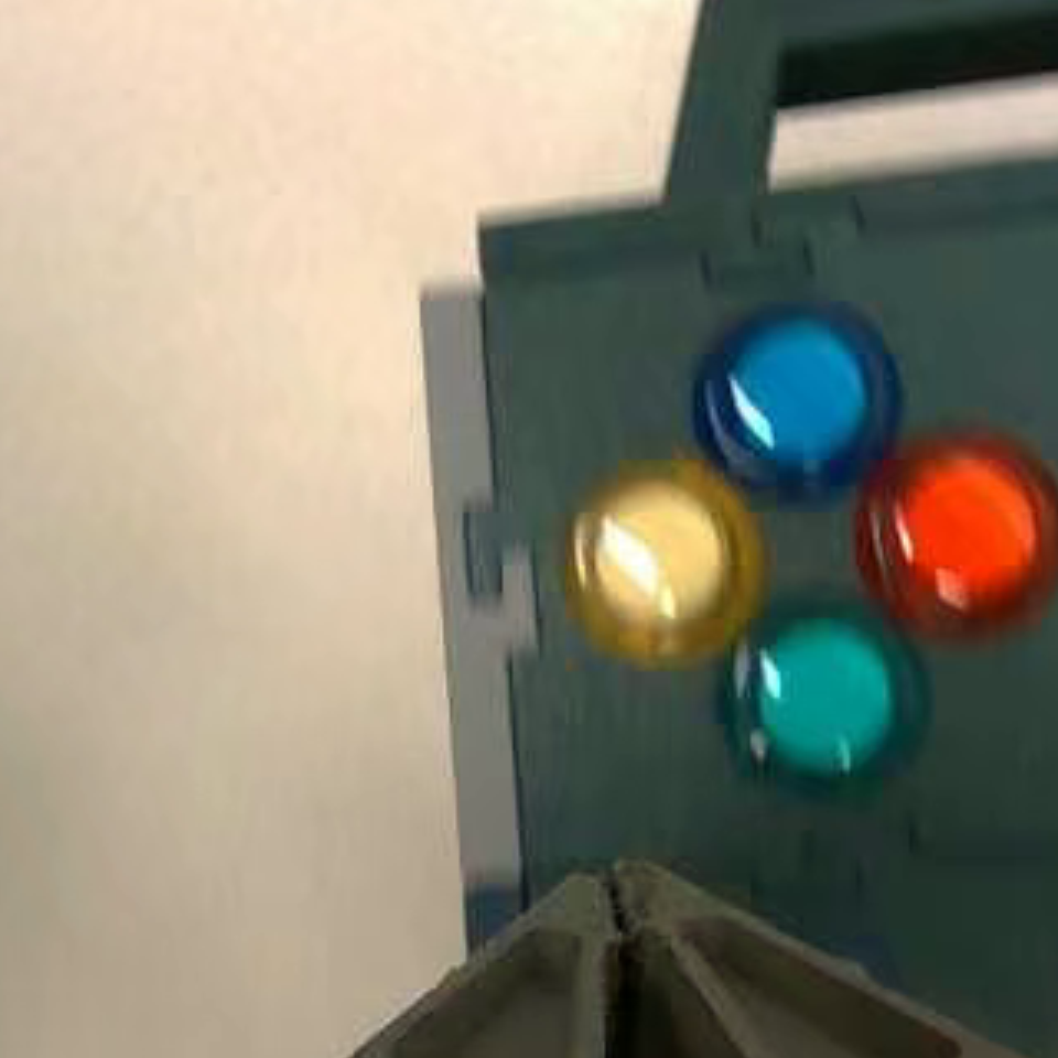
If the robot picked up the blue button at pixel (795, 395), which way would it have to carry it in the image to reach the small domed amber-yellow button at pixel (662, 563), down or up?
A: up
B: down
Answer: B: down
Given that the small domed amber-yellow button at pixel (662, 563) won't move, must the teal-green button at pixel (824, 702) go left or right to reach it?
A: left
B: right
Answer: A: left
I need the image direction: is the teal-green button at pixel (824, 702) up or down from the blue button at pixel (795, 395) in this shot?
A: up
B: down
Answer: B: down
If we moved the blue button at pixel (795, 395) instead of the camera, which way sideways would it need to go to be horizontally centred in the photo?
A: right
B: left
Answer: B: left
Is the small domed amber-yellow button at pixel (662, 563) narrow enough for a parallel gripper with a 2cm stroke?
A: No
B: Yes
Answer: A: No
